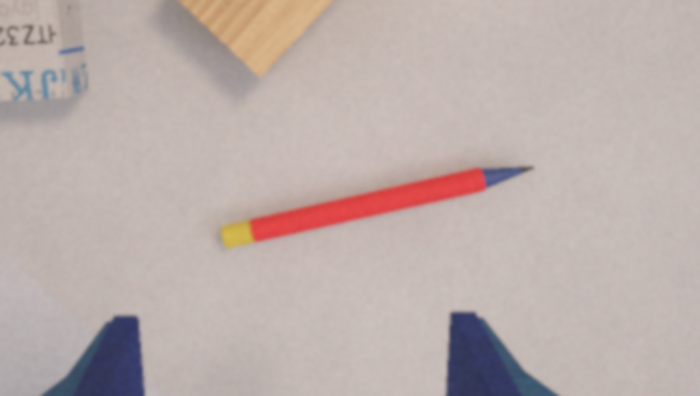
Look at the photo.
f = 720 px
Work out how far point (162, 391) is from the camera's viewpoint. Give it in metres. 0.331 meters
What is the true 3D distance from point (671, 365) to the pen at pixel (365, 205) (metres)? 0.158 meters
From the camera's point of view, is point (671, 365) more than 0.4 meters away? no
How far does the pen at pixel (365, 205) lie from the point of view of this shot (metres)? 0.303 meters
